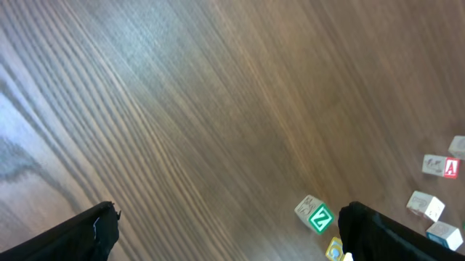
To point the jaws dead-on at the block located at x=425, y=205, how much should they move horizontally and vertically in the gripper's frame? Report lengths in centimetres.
right: 28.4, down: 17.9

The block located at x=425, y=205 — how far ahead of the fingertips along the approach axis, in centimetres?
19.1

